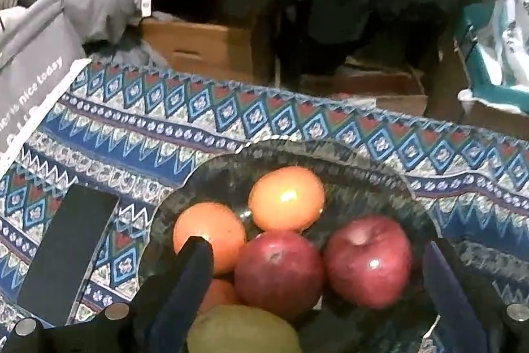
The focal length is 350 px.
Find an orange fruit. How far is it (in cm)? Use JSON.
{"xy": [289, 197], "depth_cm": 28.3}
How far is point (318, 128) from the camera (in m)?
0.386
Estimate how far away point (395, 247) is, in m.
0.248
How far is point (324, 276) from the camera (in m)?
0.256
